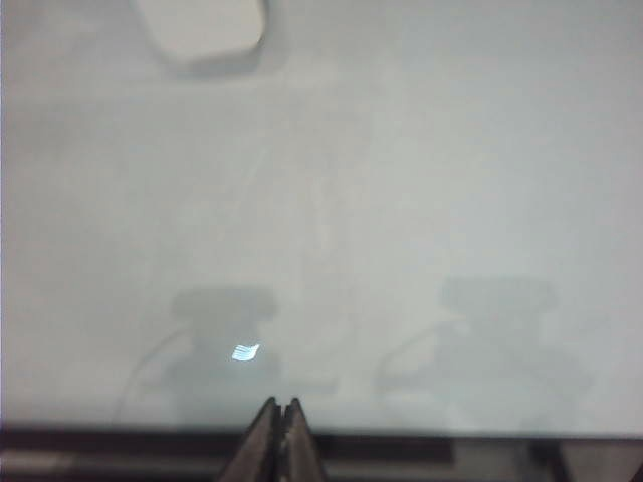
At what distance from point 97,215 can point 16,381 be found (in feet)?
0.360

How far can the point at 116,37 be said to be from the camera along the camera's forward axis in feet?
0.788

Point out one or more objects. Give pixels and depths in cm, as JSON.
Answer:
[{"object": "eraser", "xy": [202, 30], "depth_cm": 23.6}]

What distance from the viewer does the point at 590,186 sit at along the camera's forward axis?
26.4 cm

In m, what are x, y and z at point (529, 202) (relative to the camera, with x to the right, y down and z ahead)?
(0.117, -0.022, 0.265)

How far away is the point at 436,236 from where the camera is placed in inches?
10.50

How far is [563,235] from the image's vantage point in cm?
26.4

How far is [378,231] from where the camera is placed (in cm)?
26.9

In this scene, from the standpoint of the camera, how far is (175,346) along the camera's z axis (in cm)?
27.0

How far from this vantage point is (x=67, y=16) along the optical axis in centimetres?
23.6

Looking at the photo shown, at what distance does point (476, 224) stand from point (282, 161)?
0.119 m

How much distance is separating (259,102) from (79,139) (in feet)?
0.369

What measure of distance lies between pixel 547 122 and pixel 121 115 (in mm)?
241

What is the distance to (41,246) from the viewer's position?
27.9 centimetres

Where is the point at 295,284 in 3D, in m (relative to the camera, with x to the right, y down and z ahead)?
(-0.019, 0.027, 0.269)
